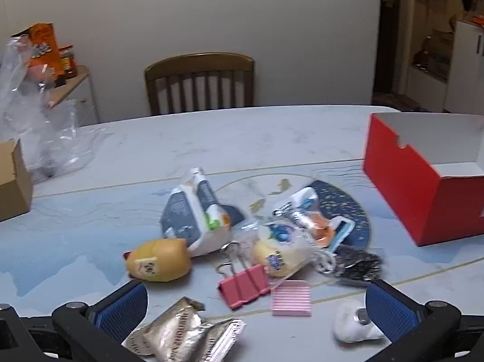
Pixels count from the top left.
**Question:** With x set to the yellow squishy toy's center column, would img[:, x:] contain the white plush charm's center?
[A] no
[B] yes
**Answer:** B

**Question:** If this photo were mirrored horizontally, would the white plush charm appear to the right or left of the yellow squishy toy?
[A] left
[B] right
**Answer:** A

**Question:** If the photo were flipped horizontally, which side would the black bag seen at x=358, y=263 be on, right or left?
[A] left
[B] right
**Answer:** A

